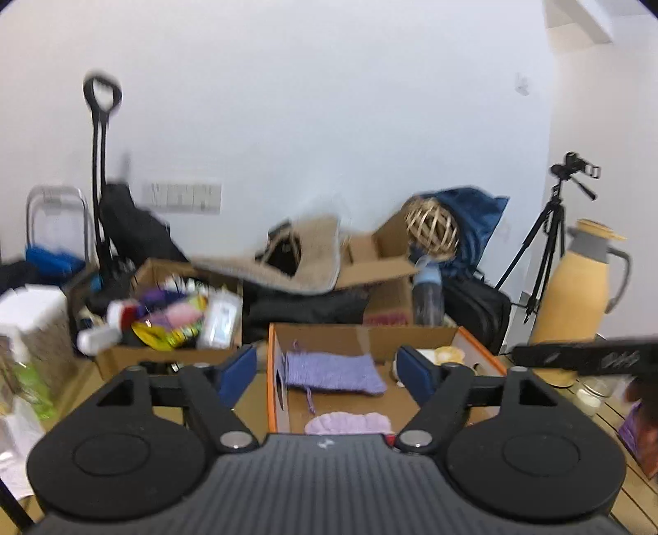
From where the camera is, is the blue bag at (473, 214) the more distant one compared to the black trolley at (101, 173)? yes
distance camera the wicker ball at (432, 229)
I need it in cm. The depth is 89.2 cm.
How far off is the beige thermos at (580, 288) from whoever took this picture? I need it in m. Depth: 0.398 m.
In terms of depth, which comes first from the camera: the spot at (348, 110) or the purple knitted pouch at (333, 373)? Closer: the purple knitted pouch at (333, 373)
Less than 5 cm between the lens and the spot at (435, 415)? no
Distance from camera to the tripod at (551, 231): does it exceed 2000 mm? no
